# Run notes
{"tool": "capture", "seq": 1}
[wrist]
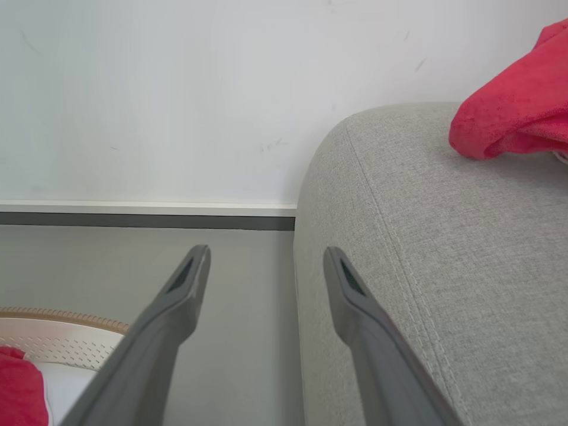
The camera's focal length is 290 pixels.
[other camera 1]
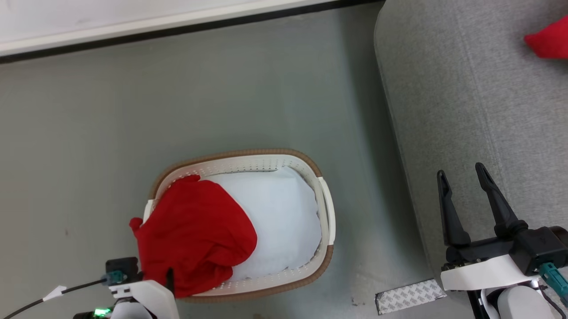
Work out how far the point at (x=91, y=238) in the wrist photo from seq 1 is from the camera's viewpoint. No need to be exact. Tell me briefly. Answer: Approximately 25 in.
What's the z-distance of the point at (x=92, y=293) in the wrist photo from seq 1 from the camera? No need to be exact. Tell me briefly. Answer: Looks like 20 in.
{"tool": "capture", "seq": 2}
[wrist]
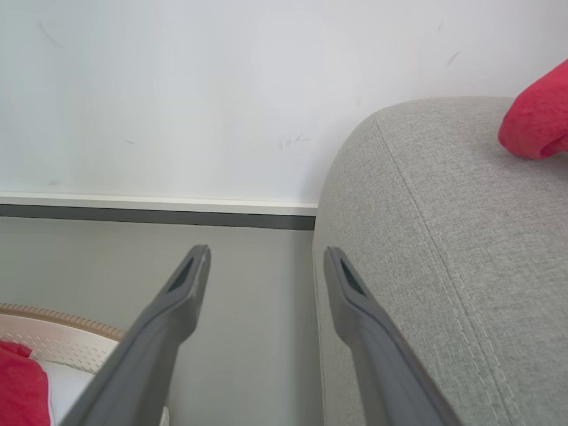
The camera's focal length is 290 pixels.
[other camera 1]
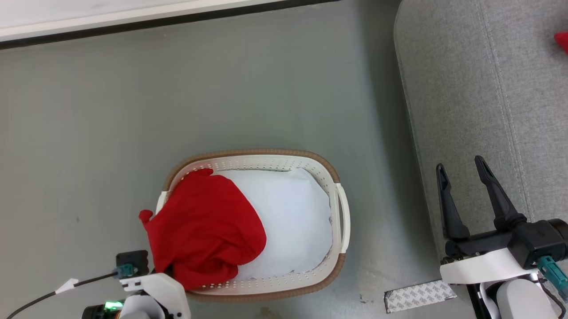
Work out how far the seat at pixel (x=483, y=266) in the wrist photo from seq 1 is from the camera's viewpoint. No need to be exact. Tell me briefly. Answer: I'd estimate 6 in.
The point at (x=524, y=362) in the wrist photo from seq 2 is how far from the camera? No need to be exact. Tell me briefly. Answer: 5 in or so.
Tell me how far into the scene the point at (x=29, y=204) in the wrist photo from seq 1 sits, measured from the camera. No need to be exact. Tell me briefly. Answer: Roughly 23 in.
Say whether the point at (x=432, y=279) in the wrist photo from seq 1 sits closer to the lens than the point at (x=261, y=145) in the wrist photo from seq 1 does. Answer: yes
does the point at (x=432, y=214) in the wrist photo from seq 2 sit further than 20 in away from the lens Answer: no
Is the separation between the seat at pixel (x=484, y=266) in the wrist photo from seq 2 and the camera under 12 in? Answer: yes
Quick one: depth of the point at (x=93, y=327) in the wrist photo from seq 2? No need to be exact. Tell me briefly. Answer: 12 in or so.
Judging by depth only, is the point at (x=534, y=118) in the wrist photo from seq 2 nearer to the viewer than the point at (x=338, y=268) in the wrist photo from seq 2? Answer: no
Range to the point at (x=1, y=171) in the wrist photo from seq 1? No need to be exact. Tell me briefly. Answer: It's roughly 22 in from the lens.
